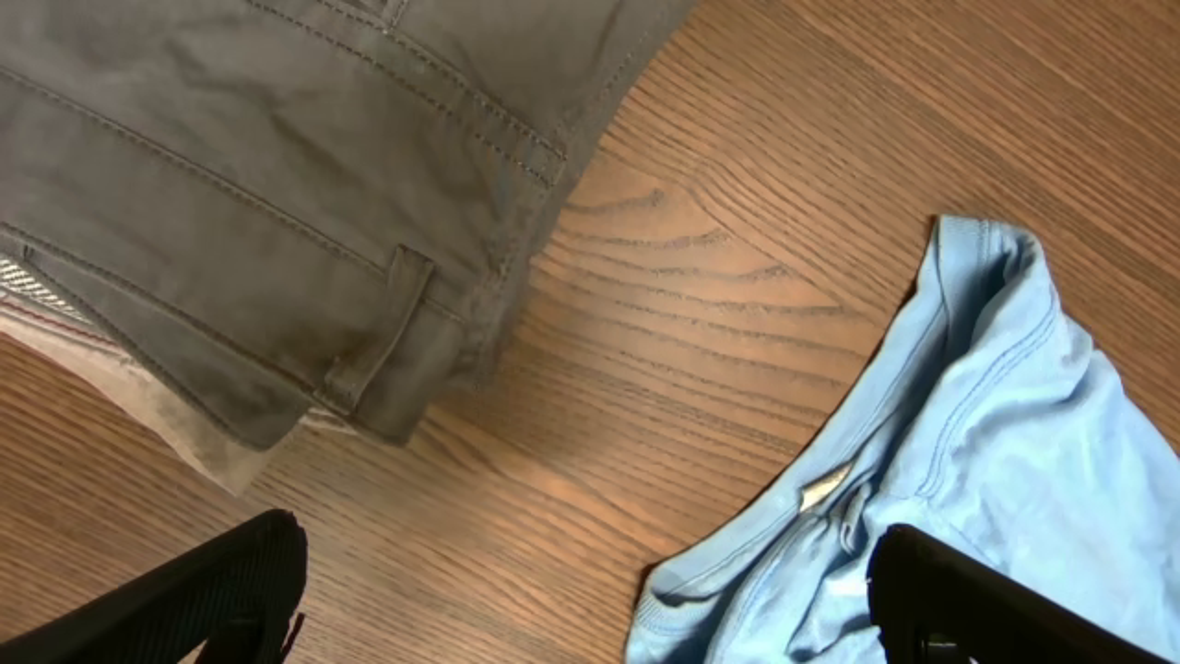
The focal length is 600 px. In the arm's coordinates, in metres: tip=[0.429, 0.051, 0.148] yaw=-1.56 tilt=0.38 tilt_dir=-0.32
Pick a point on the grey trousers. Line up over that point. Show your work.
Grey trousers: pixel (292, 165)
Going straight down, the gripper lands at: (541, 377)
Gap right in the picture ≈ -0.068 m
Gap up in the picture ≈ 0.070 m
Picture right, in the arm's axes = (cos(yaw), sin(yaw)) = (cos(-1.56), sin(-1.56)) = (0.011, -1.000)
Picture up, in the arm's axes = (-sin(yaw), cos(yaw)) = (1.000, 0.011)
Move = gap right × picture right + gap up × picture up = -0.068 × (0.011, -1.000) + 0.070 × (1.000, 0.011) = (0.069, 0.069) m
Goal = tip + move = (0.429, 0.051) + (0.069, 0.069) = (0.498, 0.120) m
Distance to move = √(0.069² + 0.069²) = 0.098 m
Already lined up (within 0.02 m)? 0.098 ≥ 0.02, so no
